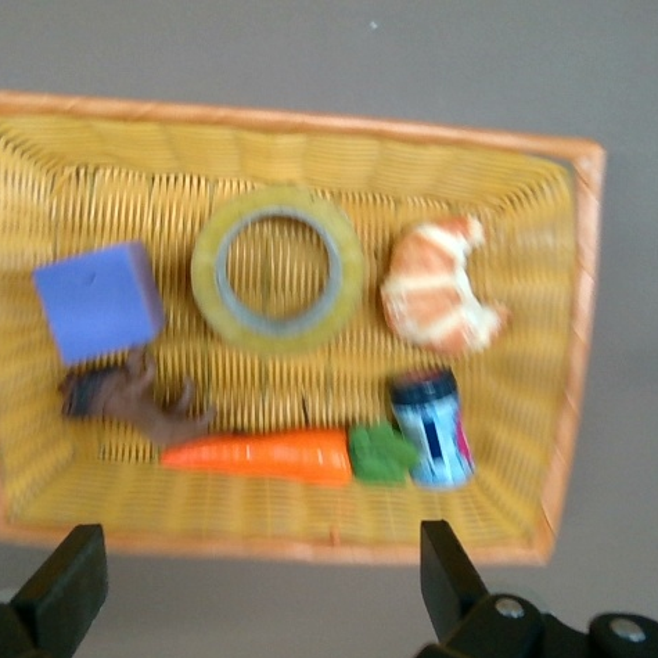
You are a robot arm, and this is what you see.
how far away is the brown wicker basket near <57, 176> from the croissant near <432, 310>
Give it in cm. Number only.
27.6
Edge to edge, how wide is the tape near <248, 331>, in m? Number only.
0.115
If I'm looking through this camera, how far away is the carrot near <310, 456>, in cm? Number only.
39.2
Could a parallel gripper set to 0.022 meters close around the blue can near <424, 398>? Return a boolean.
False
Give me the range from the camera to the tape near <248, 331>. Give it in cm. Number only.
36.9
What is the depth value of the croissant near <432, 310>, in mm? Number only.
361
